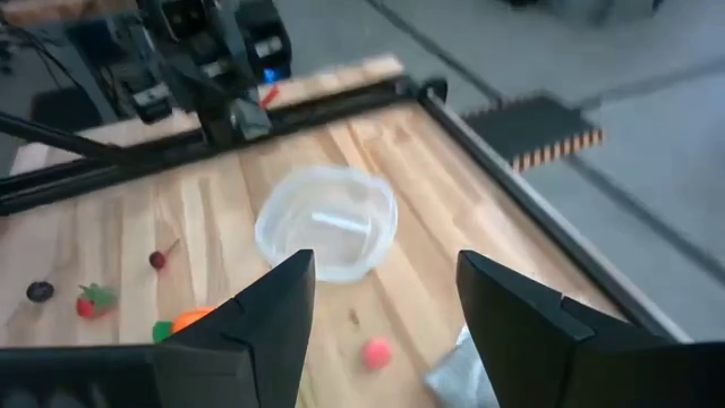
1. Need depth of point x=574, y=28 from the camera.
Maybe 2733 millimeters.
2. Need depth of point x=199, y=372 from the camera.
Maybe 40 millimeters.
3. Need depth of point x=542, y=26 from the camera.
Maybe 2771 millimeters.
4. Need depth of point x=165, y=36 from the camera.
Maybe 383 millimeters.
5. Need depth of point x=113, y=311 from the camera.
Maybe 440 millimeters.
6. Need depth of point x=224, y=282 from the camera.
Maybe 461 millimeters.
